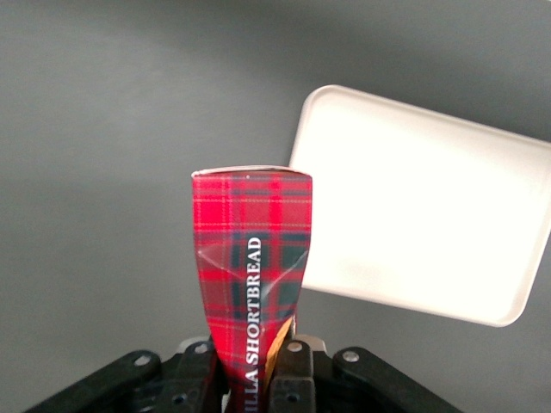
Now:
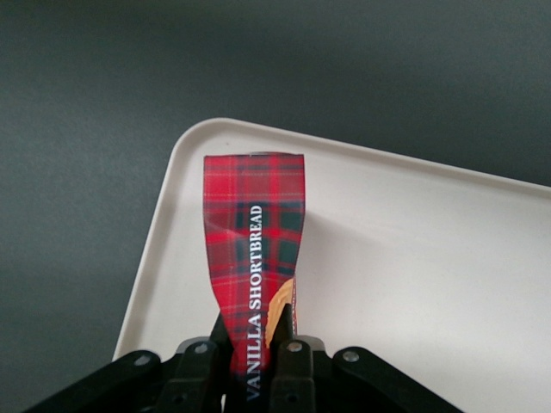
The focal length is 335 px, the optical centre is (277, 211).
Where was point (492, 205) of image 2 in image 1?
[466, 137]
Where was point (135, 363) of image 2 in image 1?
on the gripper
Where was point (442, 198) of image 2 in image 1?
[442, 133]
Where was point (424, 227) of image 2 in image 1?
[430, 148]
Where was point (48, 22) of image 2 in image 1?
[223, 14]
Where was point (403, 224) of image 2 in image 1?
[420, 146]
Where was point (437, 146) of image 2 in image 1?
[444, 104]
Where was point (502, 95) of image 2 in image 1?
[484, 74]
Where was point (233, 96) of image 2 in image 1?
[335, 69]
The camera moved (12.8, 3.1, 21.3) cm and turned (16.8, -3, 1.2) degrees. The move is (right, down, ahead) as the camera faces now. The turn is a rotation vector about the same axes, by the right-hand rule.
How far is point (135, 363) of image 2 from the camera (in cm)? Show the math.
In image 1: it moves with the camera, so can't triangulate
Estimated depth ~ 10.6 cm
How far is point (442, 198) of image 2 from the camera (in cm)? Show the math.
In image 1: (442, 133)
Lens distortion: small
Corrected for the turn = (442, 133) rotated by (-16.8, 3, -1.2) degrees = (459, 228)
Shift in y = 228 - 198 = 30 px
Pixels from centre = 228 - 211 = 17 px
Depth = (focal length * move down - pixels from centre * move ahead) / shift = (335 * 3.1 - 17 * 21.3) / 30 = (1038.5 - 362.1) / 30 = 676.4 / 30 = 22.5 cm
